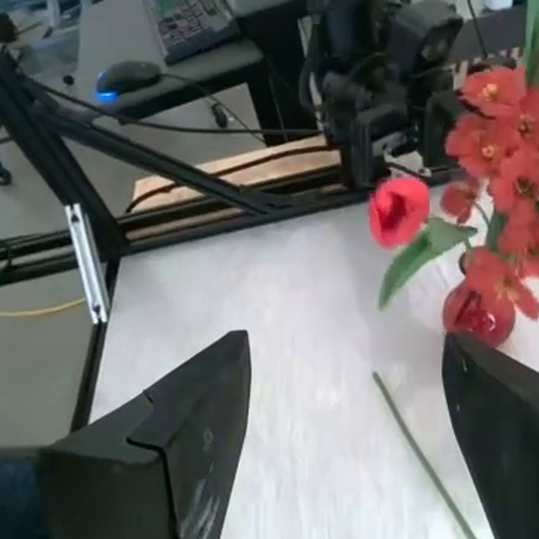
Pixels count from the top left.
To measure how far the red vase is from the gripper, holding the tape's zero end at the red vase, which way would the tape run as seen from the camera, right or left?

left

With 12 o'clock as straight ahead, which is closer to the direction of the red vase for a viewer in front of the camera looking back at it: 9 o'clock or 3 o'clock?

9 o'clock

